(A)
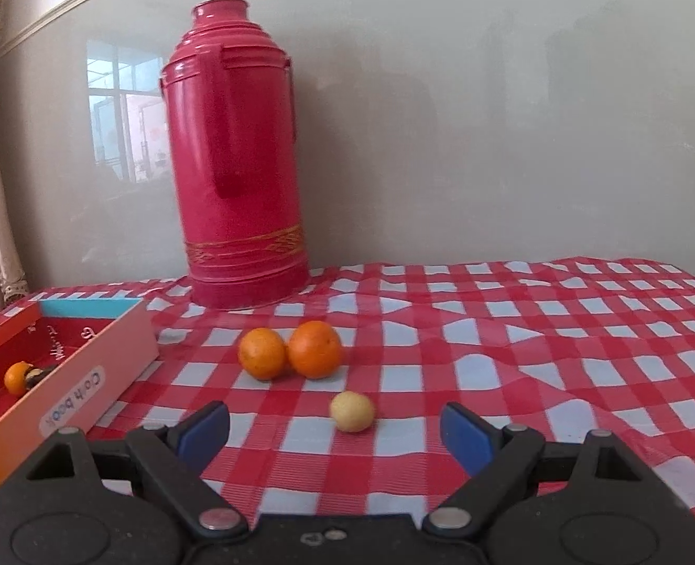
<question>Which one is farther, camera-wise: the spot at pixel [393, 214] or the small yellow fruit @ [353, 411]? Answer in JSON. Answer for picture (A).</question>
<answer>{"estimate": "spot at pixel [393, 214]"}</answer>
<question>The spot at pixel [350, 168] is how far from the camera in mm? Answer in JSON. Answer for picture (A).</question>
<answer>{"estimate_mm": 469}</answer>
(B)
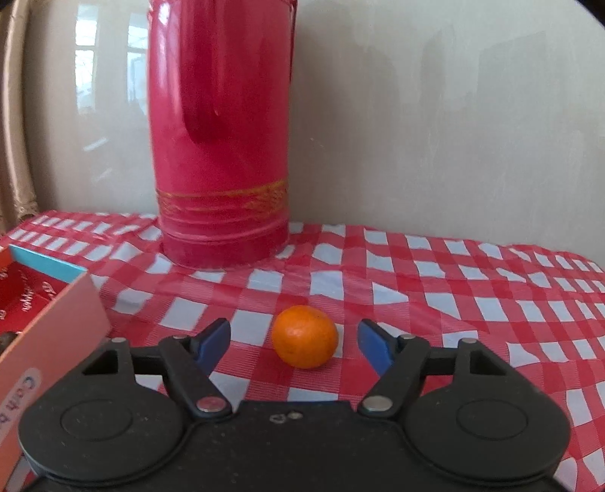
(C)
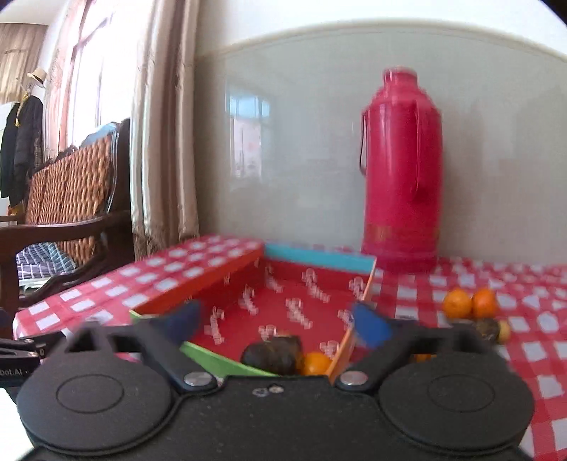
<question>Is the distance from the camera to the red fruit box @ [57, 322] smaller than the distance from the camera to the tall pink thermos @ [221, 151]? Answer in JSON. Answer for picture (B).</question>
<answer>{"estimate": true}</answer>
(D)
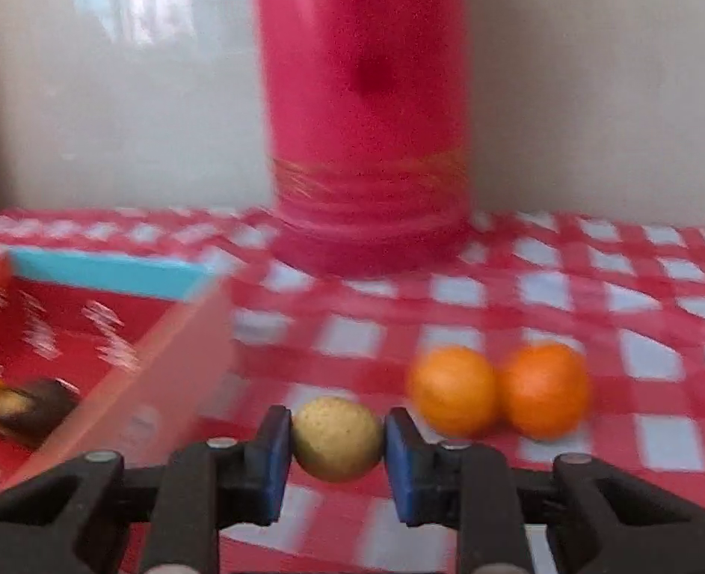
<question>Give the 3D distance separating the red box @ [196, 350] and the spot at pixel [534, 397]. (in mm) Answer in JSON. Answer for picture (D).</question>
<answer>{"estimate_mm": 136}</answer>
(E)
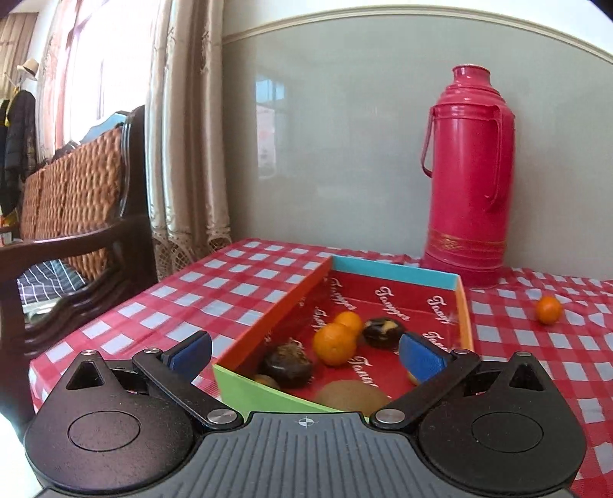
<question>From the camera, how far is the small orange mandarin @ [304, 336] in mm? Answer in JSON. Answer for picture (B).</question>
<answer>{"estimate_mm": 147}</answer>
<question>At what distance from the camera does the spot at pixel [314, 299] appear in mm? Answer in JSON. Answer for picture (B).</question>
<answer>{"estimate_mm": 214}</answer>
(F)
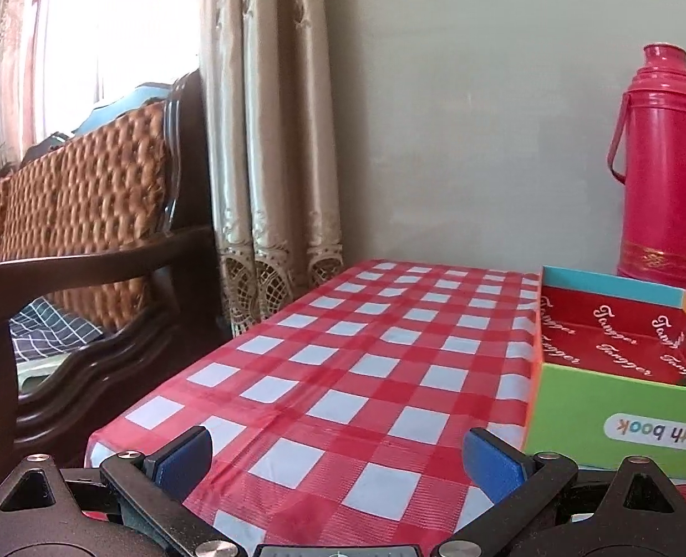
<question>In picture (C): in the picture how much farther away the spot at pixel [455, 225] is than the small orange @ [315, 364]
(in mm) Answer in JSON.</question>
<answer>{"estimate_mm": 274}</answer>
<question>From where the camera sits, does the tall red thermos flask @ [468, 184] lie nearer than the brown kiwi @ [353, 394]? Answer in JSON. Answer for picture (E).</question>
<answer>{"estimate": false}</answer>
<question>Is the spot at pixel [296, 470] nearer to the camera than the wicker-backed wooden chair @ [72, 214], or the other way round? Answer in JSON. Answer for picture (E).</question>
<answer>{"estimate": "spot at pixel [296, 470]"}</answer>
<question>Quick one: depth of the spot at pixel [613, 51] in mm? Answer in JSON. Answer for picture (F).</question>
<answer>{"estimate_mm": 441}</answer>
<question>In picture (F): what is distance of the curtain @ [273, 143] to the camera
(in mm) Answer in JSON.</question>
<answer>{"estimate_mm": 571}</answer>
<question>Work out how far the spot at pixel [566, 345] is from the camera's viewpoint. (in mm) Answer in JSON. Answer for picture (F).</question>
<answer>{"estimate_mm": 306}</answer>
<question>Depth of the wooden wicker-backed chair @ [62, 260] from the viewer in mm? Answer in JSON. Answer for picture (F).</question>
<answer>{"estimate_mm": 420}</answer>
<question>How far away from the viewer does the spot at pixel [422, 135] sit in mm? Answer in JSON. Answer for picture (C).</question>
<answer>{"estimate_mm": 292}</answer>
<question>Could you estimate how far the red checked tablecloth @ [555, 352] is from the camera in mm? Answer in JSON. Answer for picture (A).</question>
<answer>{"estimate_mm": 255}</answer>
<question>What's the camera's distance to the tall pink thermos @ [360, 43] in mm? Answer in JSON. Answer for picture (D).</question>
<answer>{"estimate_mm": 263}</answer>
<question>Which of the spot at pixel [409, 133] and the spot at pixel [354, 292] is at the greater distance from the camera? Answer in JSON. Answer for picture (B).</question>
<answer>{"estimate": "spot at pixel [409, 133]"}</answer>
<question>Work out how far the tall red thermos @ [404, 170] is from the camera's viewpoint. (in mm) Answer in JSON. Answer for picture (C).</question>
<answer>{"estimate_mm": 338}</answer>
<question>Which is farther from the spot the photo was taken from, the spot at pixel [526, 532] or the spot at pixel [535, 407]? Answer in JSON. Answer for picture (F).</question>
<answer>{"estimate": "spot at pixel [535, 407]"}</answer>
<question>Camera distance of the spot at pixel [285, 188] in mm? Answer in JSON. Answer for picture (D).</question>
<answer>{"estimate_mm": 345}</answer>
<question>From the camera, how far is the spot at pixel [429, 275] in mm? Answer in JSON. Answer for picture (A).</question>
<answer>{"estimate_mm": 437}</answer>
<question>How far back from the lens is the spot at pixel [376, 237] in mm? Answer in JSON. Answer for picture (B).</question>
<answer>{"estimate_mm": 310}</answer>
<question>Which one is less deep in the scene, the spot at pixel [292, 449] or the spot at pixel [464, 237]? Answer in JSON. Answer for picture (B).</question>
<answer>{"estimate": "spot at pixel [292, 449]"}</answer>
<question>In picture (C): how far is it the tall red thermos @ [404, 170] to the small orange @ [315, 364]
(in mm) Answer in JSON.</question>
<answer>{"estimate_mm": 298}</answer>
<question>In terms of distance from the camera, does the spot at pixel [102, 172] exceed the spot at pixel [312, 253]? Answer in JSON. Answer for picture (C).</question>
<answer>{"estimate": true}</answer>
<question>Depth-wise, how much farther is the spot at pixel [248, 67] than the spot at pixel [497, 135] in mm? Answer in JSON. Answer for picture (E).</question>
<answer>{"estimate_mm": 244}</answer>
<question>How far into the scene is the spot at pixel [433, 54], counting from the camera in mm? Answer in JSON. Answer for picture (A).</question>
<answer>{"estimate_mm": 411}</answer>
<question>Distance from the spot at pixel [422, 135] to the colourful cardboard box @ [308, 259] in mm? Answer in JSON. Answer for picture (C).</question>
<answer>{"estimate_mm": 226}</answer>
